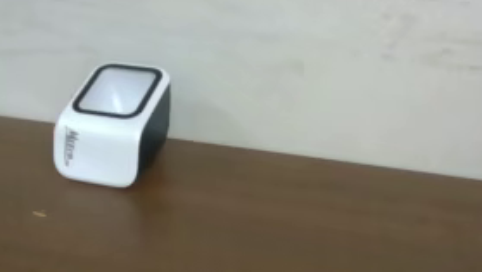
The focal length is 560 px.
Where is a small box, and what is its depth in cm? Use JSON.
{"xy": [114, 122], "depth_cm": 53.4}
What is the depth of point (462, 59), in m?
0.531
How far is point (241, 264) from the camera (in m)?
0.440
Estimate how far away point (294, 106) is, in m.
0.601
